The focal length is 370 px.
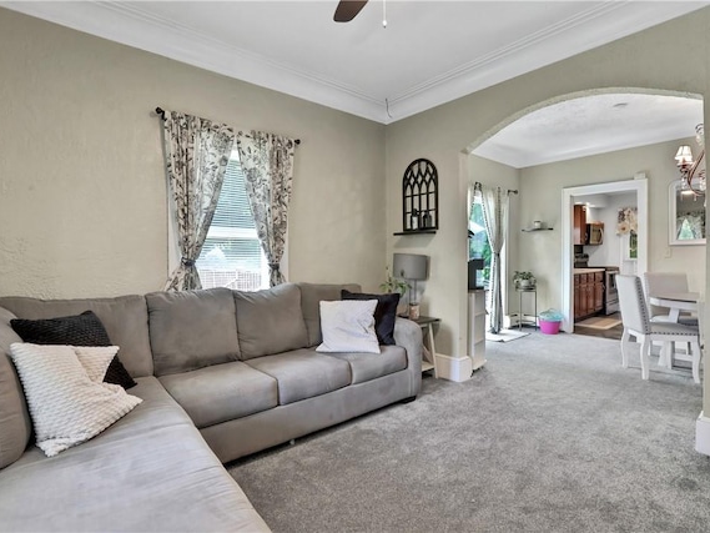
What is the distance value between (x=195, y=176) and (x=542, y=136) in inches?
186

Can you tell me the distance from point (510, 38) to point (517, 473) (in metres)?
3.13

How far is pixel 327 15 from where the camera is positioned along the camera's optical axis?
8.64 feet

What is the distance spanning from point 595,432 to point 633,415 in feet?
1.86

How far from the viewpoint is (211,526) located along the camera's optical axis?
1.03m

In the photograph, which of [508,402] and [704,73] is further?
[508,402]

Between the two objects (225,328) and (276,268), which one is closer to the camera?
(225,328)

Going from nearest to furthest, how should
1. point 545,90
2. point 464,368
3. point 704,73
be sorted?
point 704,73 → point 545,90 → point 464,368

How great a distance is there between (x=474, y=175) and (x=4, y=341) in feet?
18.6

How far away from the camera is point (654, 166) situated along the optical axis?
5.20 metres

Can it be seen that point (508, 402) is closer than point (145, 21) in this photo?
No

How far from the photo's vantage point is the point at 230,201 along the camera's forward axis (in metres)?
3.29

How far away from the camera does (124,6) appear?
8.35 ft

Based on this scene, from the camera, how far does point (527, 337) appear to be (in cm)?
564

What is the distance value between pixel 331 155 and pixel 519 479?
322 cm

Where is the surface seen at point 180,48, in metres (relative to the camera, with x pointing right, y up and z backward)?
(-1.36, 1.71, -2.89)

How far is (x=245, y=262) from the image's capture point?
3398 mm

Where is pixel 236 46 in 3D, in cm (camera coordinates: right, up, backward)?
(-98, 181, -305)

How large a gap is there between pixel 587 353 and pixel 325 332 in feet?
12.0

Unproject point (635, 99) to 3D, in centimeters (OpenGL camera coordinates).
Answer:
(302, 180, -397)

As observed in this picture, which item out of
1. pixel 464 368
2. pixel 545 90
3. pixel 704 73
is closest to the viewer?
pixel 704 73

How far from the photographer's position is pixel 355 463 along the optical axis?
224cm

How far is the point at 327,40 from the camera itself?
295cm
